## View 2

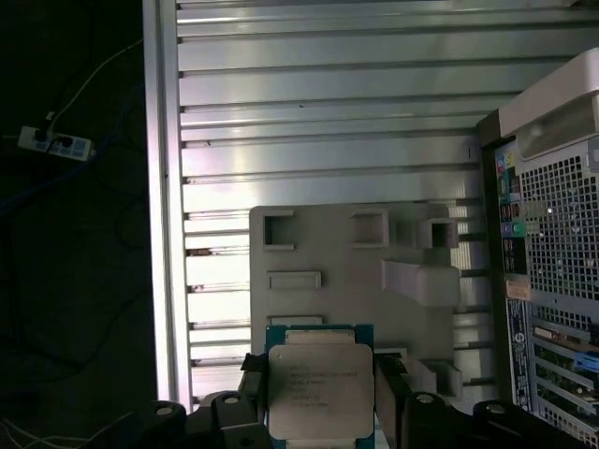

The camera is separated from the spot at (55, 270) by 119.1 centimeters.
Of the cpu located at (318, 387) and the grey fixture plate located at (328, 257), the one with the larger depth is the grey fixture plate.
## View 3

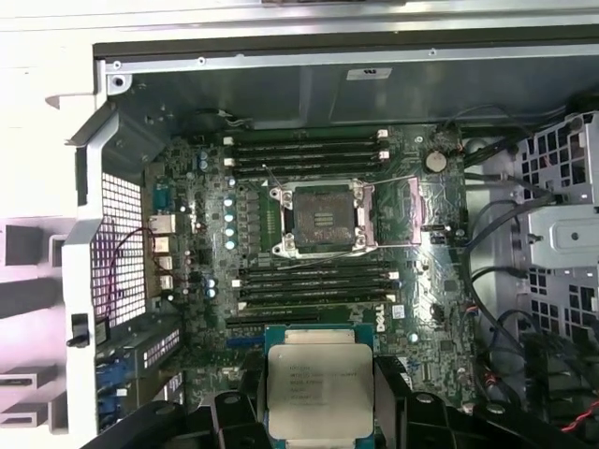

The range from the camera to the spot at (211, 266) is 36.3 centimeters.
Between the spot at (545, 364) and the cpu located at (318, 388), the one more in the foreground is the cpu located at (318, 388).
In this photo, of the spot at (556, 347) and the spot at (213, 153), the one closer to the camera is the spot at (556, 347).
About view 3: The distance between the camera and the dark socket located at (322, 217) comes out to 36.4 centimeters.
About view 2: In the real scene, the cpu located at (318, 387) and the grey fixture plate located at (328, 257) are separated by 25.7 centimeters, point to point.
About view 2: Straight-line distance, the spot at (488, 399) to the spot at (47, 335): 130.0 centimeters.
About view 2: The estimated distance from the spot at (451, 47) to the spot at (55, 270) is 128.4 centimeters.
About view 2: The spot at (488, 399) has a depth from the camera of 40.2 centimeters.
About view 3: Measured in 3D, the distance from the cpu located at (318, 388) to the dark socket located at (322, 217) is 23.1 centimeters.
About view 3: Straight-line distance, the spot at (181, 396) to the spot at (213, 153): 23.5 centimeters.
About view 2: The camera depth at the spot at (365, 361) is 14.5 centimeters.
